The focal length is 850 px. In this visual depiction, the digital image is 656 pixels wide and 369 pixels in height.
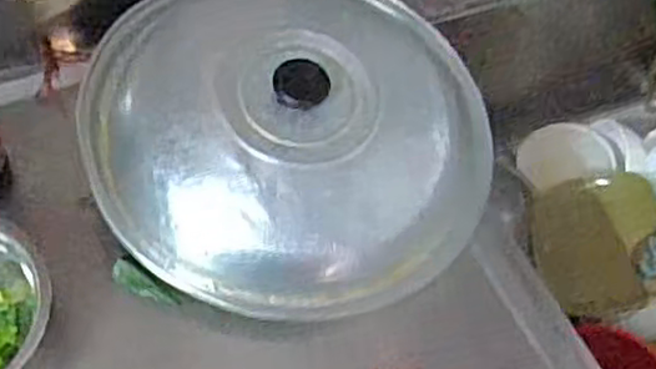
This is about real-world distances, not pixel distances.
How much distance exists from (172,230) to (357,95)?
0.183 m

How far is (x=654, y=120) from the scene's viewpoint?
1211 millimetres

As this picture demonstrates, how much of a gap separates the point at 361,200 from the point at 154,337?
0.197m

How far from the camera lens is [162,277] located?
0.649 metres

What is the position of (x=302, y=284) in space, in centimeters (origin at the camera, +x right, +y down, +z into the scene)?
(-2.0, 7.8, 65.8)

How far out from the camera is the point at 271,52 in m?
0.688

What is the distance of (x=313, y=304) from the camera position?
66.3 centimetres

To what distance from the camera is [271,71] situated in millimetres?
678

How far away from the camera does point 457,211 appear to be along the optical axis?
70.9cm

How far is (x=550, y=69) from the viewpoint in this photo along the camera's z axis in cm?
105.6

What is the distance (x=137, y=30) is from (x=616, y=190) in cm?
56.0

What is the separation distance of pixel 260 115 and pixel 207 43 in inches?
3.00

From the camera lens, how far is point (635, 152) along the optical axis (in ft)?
3.493

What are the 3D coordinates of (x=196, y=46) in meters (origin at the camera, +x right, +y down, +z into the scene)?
(-0.105, -0.109, 0.679)

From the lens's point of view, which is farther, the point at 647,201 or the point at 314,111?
the point at 647,201

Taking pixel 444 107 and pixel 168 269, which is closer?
pixel 168 269

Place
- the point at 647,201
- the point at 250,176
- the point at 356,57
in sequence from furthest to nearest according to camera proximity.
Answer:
1. the point at 647,201
2. the point at 356,57
3. the point at 250,176

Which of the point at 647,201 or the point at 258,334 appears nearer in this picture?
the point at 258,334

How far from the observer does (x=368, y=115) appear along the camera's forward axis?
0.690 meters

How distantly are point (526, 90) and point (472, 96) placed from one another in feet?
0.958

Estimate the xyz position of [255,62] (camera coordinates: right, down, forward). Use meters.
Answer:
(-0.058, -0.096, 0.678)

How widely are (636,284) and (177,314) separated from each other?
20.47 inches

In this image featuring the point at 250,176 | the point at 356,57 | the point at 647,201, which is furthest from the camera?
the point at 647,201
